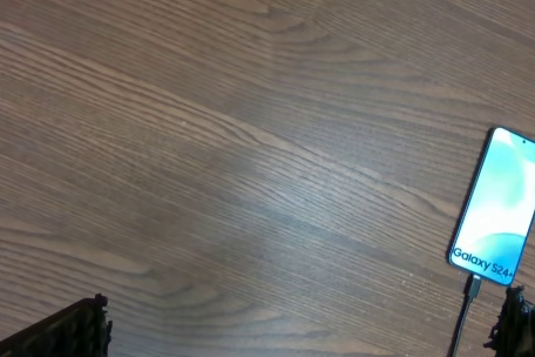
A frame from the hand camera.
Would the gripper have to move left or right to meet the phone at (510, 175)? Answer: right
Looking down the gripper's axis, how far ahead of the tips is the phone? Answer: about 0.296 m
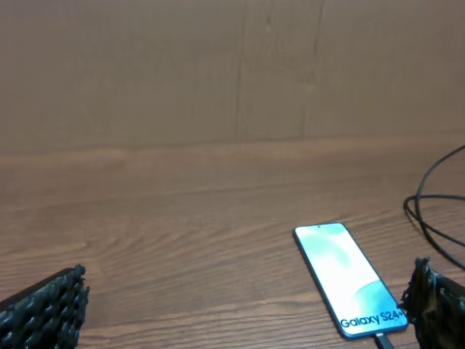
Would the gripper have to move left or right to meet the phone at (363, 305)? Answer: right
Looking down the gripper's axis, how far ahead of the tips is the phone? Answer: about 0.168 m
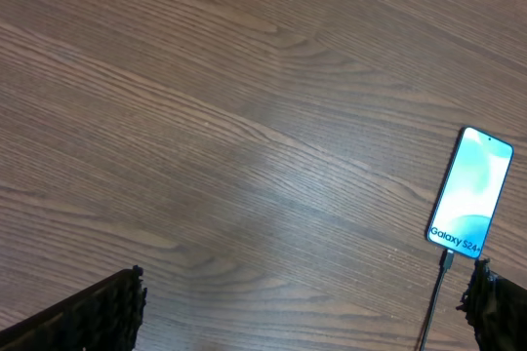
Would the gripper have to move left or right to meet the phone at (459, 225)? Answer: right
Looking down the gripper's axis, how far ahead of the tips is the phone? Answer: about 0.256 m
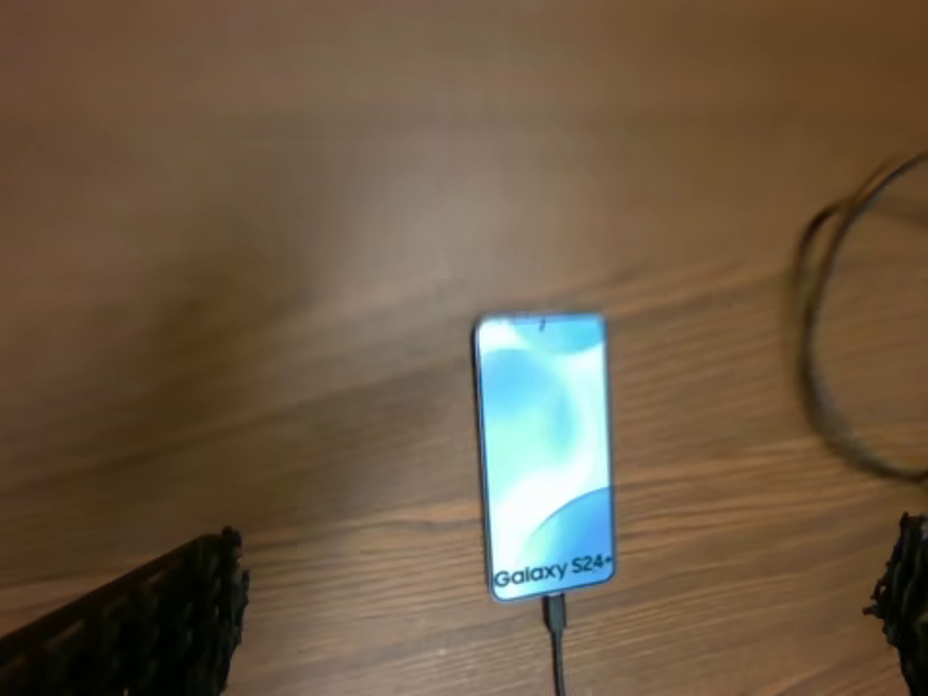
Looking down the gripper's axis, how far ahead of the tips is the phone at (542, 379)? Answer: about 0.233 m
